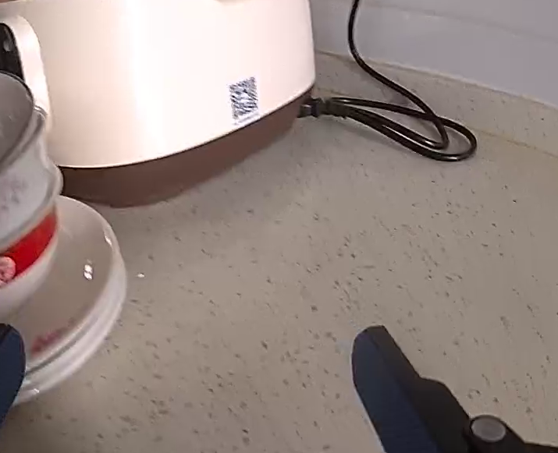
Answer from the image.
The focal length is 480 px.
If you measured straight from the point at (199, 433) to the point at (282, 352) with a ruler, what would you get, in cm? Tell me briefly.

The 3D distance between the point at (199, 433) and the point at (282, 352) comes to 5.8 cm.

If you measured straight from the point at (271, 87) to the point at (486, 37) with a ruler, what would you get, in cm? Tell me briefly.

The 3D distance between the point at (271, 87) and the point at (486, 37) comes to 22.0 cm.

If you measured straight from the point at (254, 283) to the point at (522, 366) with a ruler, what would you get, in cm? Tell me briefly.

The 3D distance between the point at (254, 283) and the point at (522, 366) comes to 15.5 cm.

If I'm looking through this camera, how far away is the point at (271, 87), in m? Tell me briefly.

The point at (271, 87) sits 0.367 m from the camera.

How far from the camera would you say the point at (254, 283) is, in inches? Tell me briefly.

The point at (254, 283) is at a depth of 10.8 in.

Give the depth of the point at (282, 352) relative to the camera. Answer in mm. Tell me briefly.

In this image, the depth of the point at (282, 352) is roughly 231 mm.

